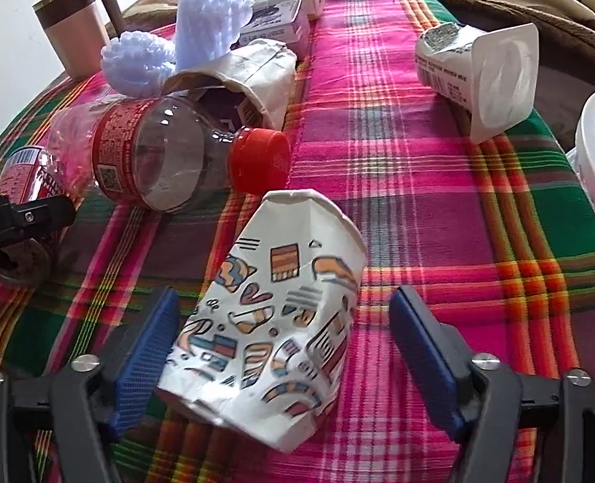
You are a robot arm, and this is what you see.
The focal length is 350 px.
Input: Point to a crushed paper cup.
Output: (282, 314)
